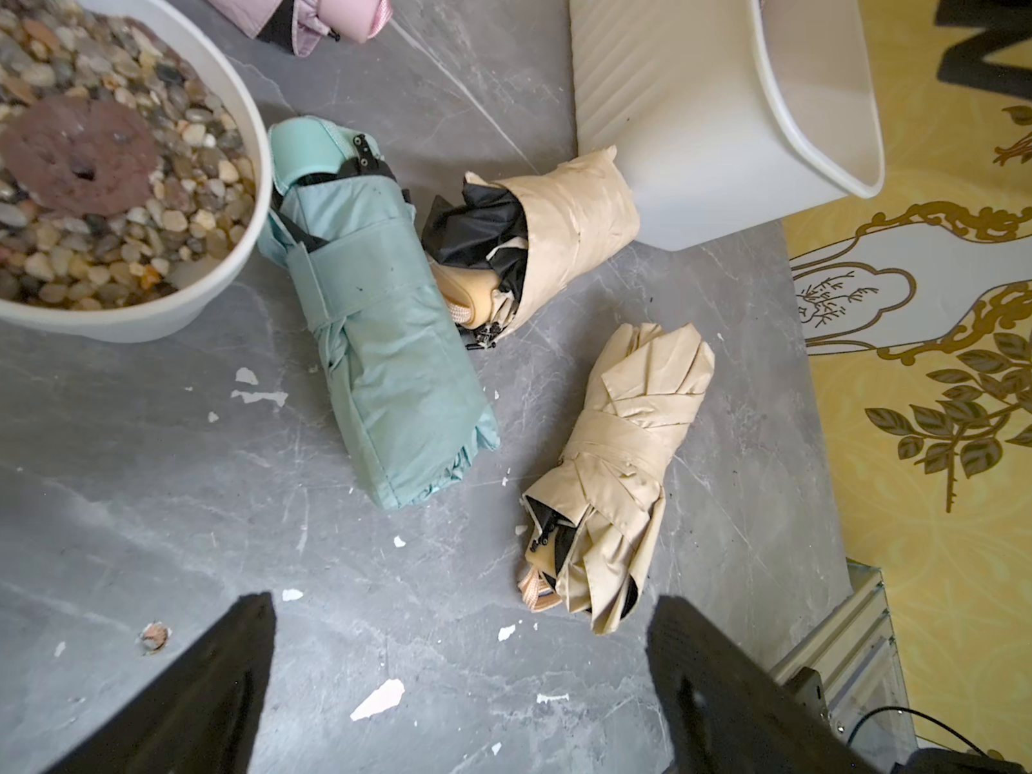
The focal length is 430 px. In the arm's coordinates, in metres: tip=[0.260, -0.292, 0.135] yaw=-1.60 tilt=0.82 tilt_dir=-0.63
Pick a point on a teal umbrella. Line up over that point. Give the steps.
Teal umbrella: pixel (412, 409)
Where the gripper would land: (315, 534)
Error right in the image: about 0.025 m
Error up in the image: about 0.052 m
Image right, in the arm's axes = (cos(yaw), sin(yaw)) = (cos(-1.60), sin(-1.60)) = (-0.029, -1.000)
Image up, in the arm's axes = (-sin(yaw), cos(yaw)) = (1.000, -0.029)
Move = error right * image right + error up * image up = 0.025 * (-0.029, -1.000) + 0.052 * (1.000, -0.029) = (0.051, -0.027) m
Target = tip + move = (0.260, -0.292) + (0.051, -0.027) = (0.311, -0.319) m
Length of the move = sqrt(0.051^2 + (-0.027)^2) = 0.058 m
Already lined up (within 0.02 m)? 0.058 >= 0.02, so no
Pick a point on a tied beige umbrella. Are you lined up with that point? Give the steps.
Tied beige umbrella: pixel (593, 504)
Where the gripper would land: (315, 534)
Error right in the image: about 0.139 m
Error up in the image: about 0.009 m
Image right, in the arm's axes = (cos(yaw), sin(yaw)) = (cos(-1.60), sin(-1.60)) = (-0.029, -1.000)
Image up, in the arm's axes = (-sin(yaw), cos(yaw)) = (1.000, -0.029)
Move = error right * image right + error up * image up = 0.139 * (-0.029, -1.000) + 0.009 * (1.000, -0.029) = (0.005, -0.139) m
Target = tip + move = (0.260, -0.292) + (0.005, -0.139) = (0.265, -0.431) m
Length of the move = sqrt(0.005^2 + (-0.139)^2) = 0.139 m
Lined up (within 0.02 m)? 0.139 >= 0.02, so no
